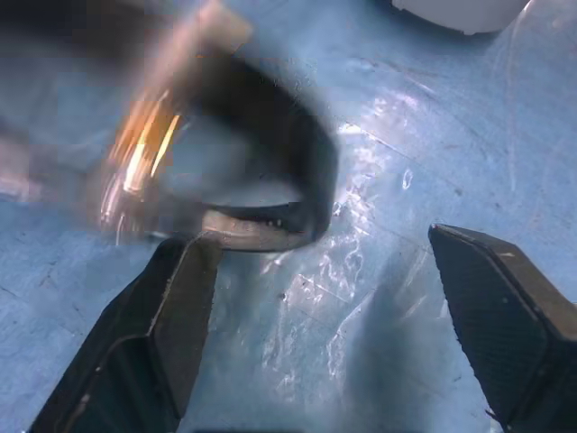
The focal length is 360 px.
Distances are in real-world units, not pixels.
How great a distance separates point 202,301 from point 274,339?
0.105 feet

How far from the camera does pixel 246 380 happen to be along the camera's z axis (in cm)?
10.0

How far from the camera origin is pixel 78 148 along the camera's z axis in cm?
11.7

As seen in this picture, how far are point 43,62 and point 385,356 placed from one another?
15.7 cm

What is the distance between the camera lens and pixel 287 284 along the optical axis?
112mm

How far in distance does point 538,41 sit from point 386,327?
18.4 centimetres

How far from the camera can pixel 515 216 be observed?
0.141 m

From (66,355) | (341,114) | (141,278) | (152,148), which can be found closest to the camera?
(141,278)

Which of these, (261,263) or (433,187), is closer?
(261,263)

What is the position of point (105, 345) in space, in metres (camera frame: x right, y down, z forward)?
(-0.030, 0.021, 0.058)

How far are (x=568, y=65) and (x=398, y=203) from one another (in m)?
0.144

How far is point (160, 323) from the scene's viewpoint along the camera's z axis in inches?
2.45

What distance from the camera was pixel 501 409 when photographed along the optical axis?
69 millimetres

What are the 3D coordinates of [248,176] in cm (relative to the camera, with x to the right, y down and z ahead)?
(-1.4, -1.5, 12.5)

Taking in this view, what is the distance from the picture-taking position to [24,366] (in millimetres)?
93

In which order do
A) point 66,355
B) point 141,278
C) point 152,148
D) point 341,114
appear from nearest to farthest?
point 141,278, point 66,355, point 152,148, point 341,114

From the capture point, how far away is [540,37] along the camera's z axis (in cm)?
19.1

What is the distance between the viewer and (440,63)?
0.167m

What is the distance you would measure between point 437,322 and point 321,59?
11.5cm

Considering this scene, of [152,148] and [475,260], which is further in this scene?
[152,148]

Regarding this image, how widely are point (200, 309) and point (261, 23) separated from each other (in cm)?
12.9

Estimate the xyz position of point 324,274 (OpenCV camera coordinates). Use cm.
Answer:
(1.1, 1.8, 11.6)

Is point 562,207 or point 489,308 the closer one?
point 489,308
